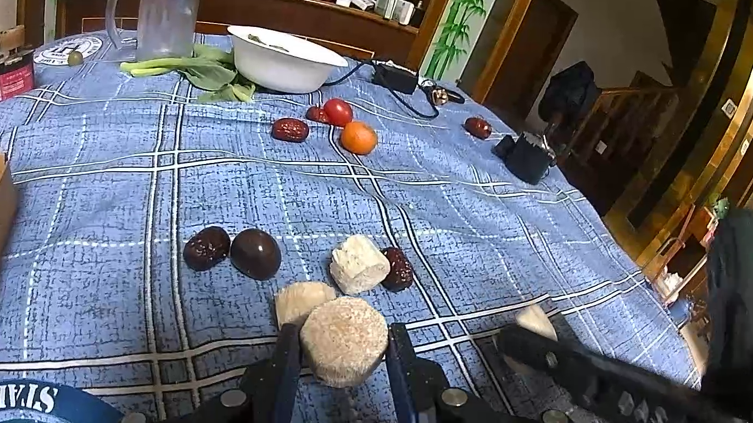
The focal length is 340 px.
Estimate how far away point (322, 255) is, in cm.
20.0
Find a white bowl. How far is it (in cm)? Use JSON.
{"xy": [297, 67], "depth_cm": 32.1}
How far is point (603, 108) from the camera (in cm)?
226.7
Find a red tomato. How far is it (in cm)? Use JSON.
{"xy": [338, 109], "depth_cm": 31.9}
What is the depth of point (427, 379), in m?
0.087
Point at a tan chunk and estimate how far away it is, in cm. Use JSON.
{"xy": [344, 334], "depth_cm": 11.2}
